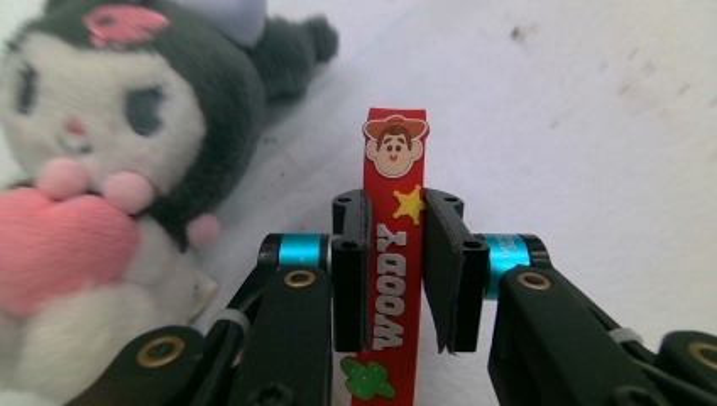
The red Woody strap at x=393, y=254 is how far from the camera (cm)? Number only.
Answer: 9.0
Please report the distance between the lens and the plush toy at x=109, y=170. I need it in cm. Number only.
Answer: 8.1
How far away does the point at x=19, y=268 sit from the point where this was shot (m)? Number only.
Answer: 0.069
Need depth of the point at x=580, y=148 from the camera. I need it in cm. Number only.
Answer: 14.4
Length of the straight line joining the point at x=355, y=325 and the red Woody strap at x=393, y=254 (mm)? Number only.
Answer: 21
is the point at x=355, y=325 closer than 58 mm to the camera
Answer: No
